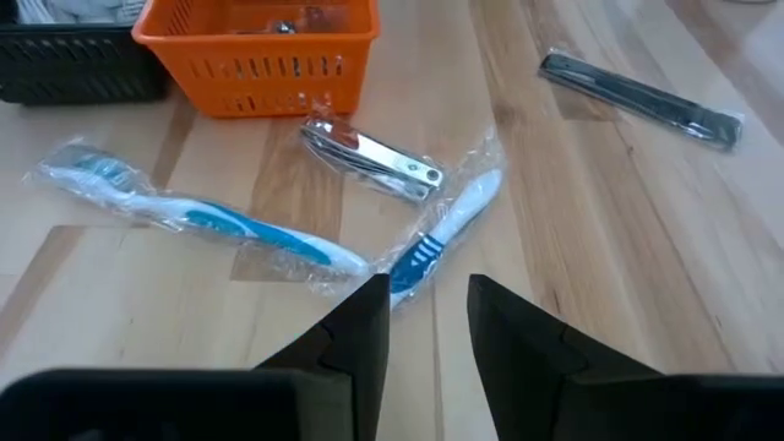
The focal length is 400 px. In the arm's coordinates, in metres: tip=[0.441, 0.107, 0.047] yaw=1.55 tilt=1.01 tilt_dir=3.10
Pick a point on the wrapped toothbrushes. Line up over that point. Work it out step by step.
Wrapped toothbrushes: pixel (447, 233)
Spot straight below the gripper: (414, 356)
Gap right in the image ≈ 0.017 m
Gap up in the image ≈ 0.054 m
Image right, in the arm's axes = (cos(yaw), sin(yaw)) = (cos(1.55), sin(1.55)) = (0.021, 1.000)
Image up, in the arm's axes = (-sin(yaw), cos(yaw)) = (-1.000, 0.021)
Move = gap right * image right + gap up * image up = 0.017 * (0.021, 1.000) + 0.054 * (-1.000, 0.021) = (-0.054, 0.018) m
New position = tip + move = (0.441, 0.107) + (-0.054, 0.018) = (0.387, 0.125) m
Length of the move = sqrt((-0.054)^2 + 0.018^2) = 0.057 m
Lined up to begin with (within 0.02 m)? 0.057 >= 0.02, so no
